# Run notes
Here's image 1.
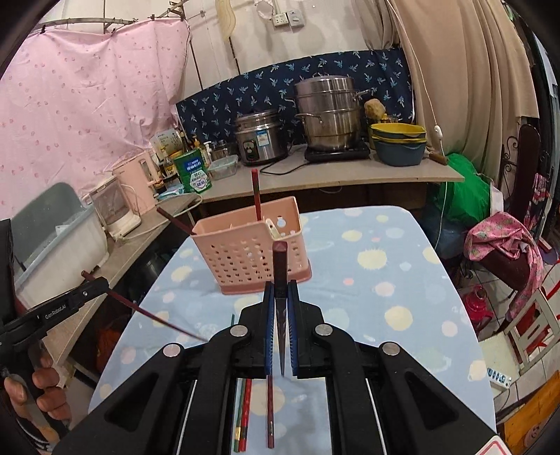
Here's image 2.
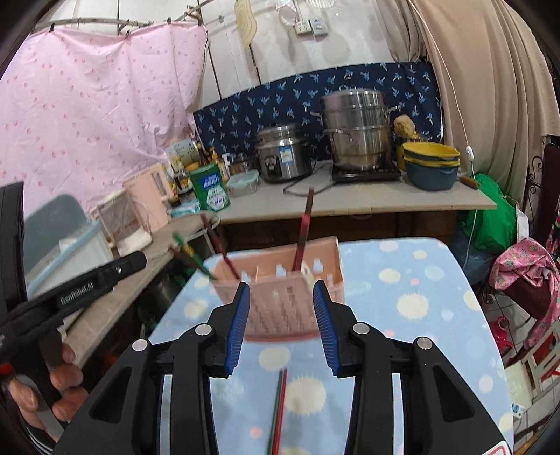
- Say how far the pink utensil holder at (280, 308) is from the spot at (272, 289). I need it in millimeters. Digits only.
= 39
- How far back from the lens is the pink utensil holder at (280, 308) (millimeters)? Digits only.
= 298
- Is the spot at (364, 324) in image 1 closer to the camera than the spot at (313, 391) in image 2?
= no
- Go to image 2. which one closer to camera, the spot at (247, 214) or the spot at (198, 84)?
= spot at (247, 214)
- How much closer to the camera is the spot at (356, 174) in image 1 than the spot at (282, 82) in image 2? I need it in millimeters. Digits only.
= 238
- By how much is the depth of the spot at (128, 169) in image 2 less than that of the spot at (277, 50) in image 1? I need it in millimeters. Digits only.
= 166
